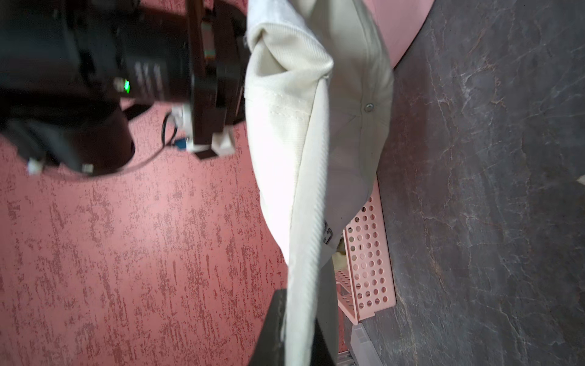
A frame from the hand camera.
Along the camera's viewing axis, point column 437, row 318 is 10.9 inches out.
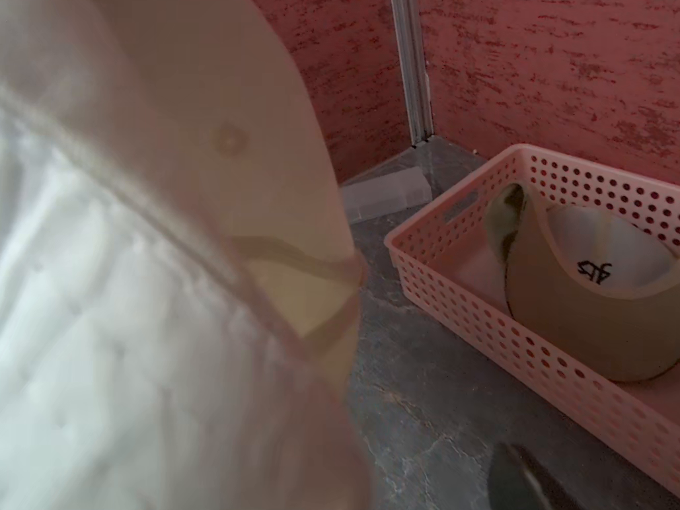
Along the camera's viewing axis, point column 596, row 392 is 13.8 inches out.
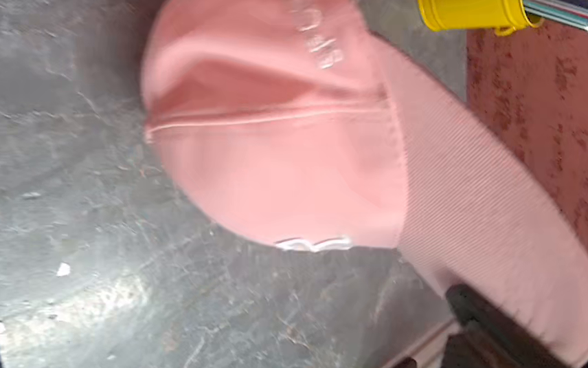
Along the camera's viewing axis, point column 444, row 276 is 9.1 inches out.
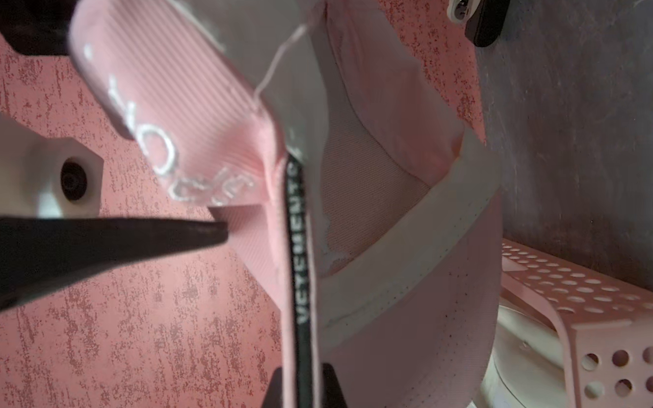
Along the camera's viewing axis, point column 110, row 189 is 18.9 inches out.
